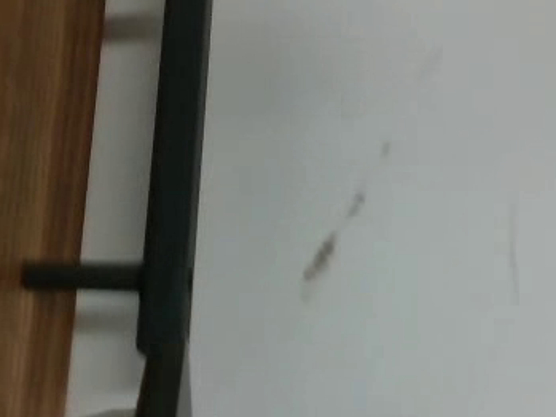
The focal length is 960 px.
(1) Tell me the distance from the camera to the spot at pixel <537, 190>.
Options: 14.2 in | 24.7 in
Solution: 14.2 in
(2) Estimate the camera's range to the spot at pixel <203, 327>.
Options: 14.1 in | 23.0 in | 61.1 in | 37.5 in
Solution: 14.1 in
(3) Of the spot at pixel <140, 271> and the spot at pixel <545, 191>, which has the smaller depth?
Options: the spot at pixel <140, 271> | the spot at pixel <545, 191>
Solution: the spot at pixel <140, 271>
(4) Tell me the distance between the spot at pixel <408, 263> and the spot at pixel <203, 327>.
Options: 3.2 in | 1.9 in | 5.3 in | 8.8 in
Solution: 3.2 in
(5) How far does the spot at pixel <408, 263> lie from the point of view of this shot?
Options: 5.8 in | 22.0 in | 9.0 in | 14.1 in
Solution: 14.1 in
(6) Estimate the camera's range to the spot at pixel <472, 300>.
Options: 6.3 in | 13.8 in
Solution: 13.8 in
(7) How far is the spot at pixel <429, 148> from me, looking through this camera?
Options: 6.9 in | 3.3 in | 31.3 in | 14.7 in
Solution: 14.7 in
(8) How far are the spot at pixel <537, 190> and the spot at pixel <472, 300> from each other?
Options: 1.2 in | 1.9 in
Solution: 1.9 in
